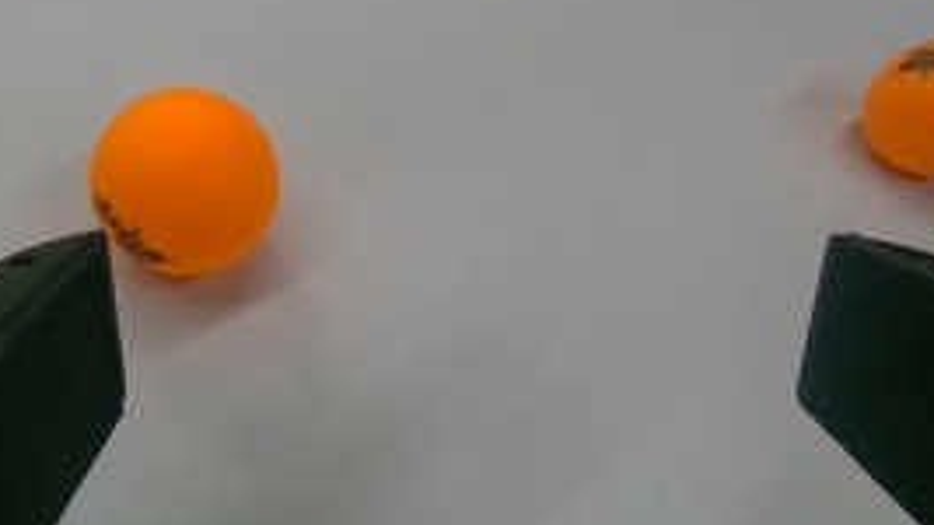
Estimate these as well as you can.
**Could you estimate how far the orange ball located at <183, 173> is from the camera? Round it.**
15 cm.

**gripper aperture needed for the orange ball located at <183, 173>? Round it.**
4 cm.

